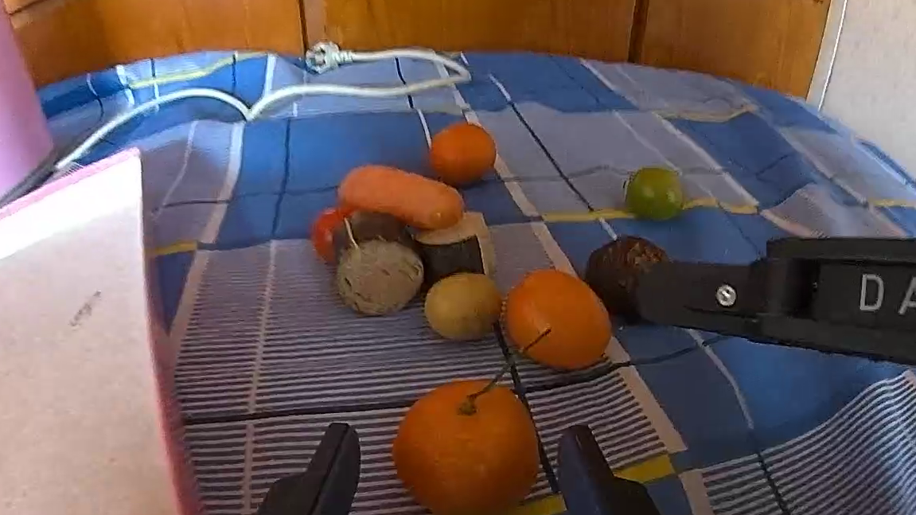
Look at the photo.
> Moving the carrot only sideways to close the gap with the dark brown fruit at pixel (x=621, y=266), does it go right or left?
A. left
B. right
B
> If the carrot got shoved toward the dark brown fruit at pixel (x=621, y=266), would it move to the right from the camera's view?
A. no
B. yes
B
